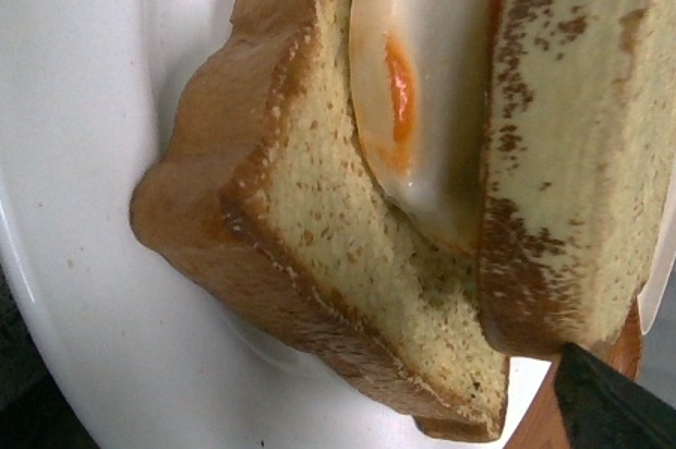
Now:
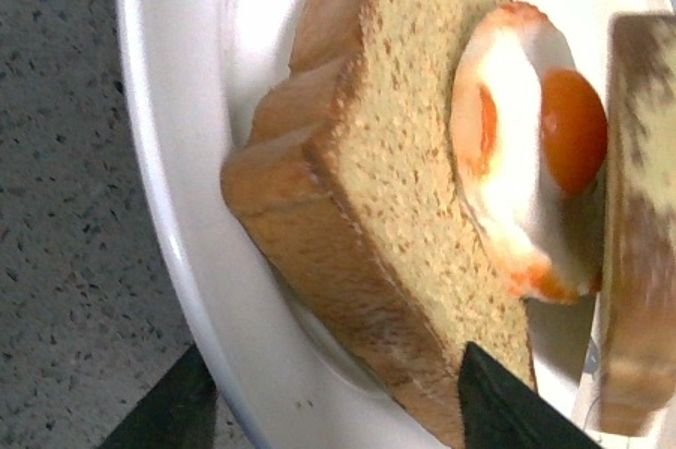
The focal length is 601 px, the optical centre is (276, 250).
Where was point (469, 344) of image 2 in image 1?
on the gripper
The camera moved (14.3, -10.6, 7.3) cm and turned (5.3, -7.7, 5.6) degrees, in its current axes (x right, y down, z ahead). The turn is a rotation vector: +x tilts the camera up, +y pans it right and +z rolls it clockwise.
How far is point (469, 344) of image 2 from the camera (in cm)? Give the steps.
In image 1: it moves with the camera, so can't triangulate
Estimated depth ≈ 9.8 cm
